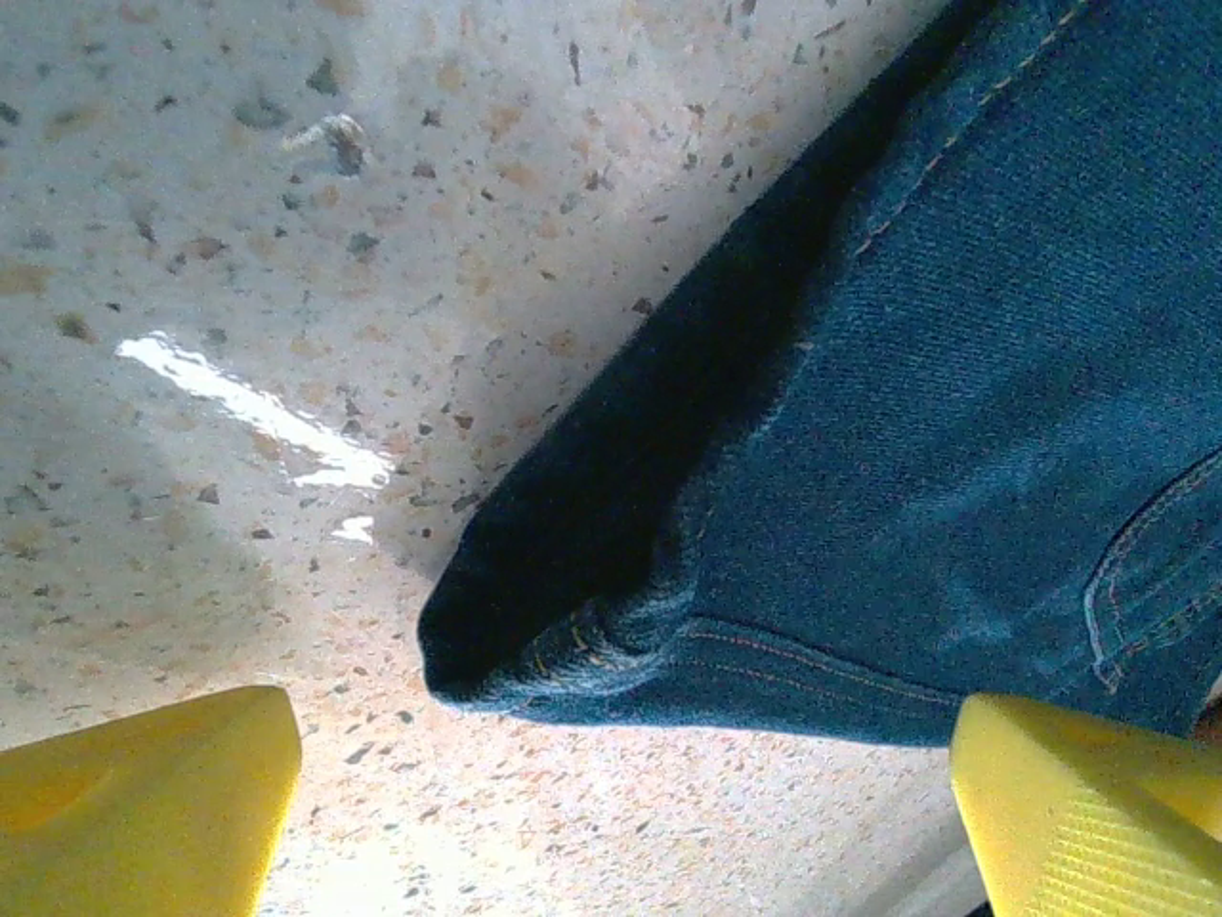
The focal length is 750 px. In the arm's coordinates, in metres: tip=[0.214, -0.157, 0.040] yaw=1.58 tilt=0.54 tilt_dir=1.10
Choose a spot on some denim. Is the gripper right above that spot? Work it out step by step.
Denim: pixel (892, 472)
Going straight down, the gripper lands at: (553, 612)
Offset right in the image ≈ 0.071 m
Offset up in the image ≈ -0.007 m (as if seen from straight overhead; perspective puts the point's pixel above the landing spot)
Image right, in the arm's axes = (cos(yaw), sin(yaw)) = (cos(1.58), sin(1.58)) = (-0.009, 1.000)
Image up, in the arm's axes = (-sin(yaw), cos(yaw)) = (-1.000, -0.009)
Move = offset right × image right + offset up × image up = 0.071 × (-0.009, 1.000) + (-0.007) × (-1.000, -0.009) = (0.006, 0.071) m
Goal = tip + move = (0.214, -0.157) + (0.006, 0.071) = (0.220, -0.086) m
Distance to move = √(0.006² + 0.071²) = 0.071 m
Lined up (within 0.02 m)? 0.071 ≥ 0.02, so no
